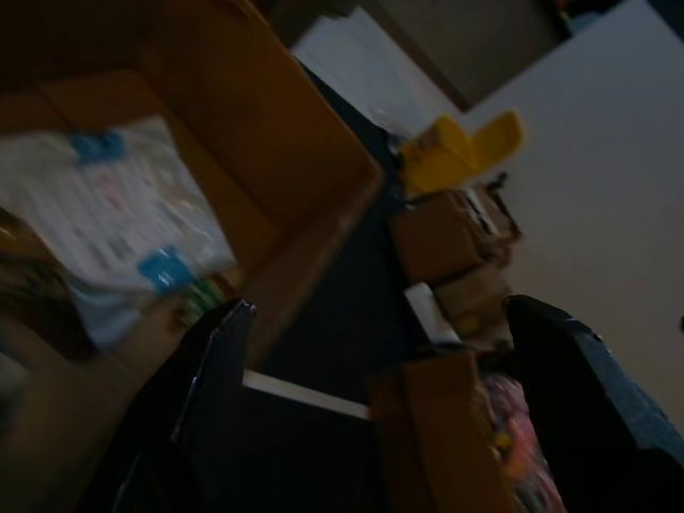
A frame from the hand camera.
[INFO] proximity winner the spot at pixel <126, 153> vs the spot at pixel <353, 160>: the spot at pixel <126, 153>
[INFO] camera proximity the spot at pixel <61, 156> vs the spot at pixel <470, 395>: the spot at pixel <61, 156>
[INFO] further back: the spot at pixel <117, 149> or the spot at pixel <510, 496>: the spot at pixel <510, 496>
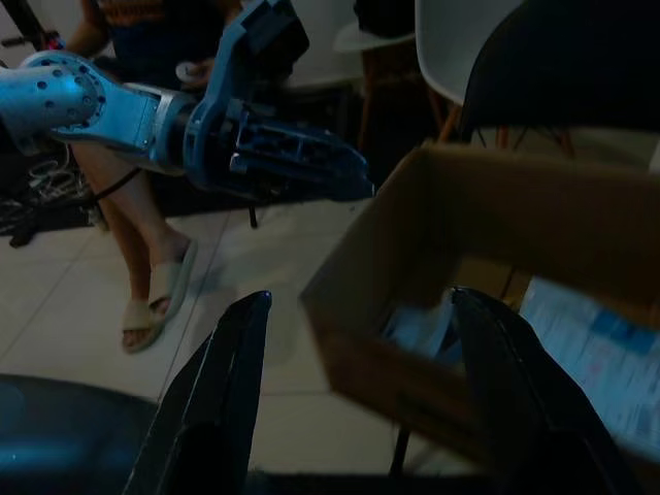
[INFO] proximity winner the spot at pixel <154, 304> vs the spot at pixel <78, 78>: the spot at pixel <78, 78>
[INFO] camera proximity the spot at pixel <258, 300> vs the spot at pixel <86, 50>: the spot at pixel <258, 300>
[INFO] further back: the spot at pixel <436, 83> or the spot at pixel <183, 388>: the spot at pixel <436, 83>
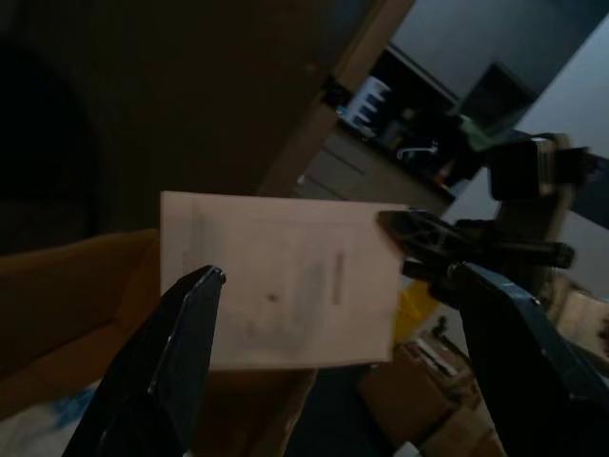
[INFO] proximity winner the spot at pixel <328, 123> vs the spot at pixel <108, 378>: the spot at pixel <108, 378>
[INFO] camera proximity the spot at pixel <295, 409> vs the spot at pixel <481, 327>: the spot at pixel <481, 327>
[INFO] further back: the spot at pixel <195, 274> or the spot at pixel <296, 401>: the spot at pixel <296, 401>
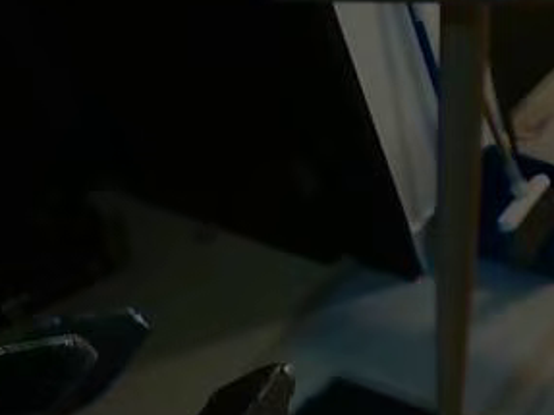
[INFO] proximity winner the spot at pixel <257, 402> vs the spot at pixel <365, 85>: the spot at pixel <257, 402>
